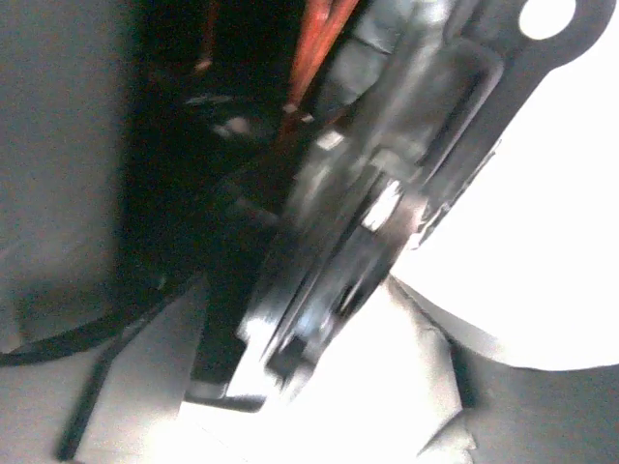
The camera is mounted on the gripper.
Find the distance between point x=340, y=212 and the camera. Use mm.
Approx. 104 millimetres.
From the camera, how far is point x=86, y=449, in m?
Approx. 0.072 metres.
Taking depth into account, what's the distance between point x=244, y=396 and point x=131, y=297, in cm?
Approx. 6.7 centimetres.
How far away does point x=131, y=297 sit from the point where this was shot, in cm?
Approx. 16.8 centimetres.
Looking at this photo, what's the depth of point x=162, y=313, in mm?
Approx. 102 millimetres.
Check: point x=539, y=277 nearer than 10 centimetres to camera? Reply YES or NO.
NO.
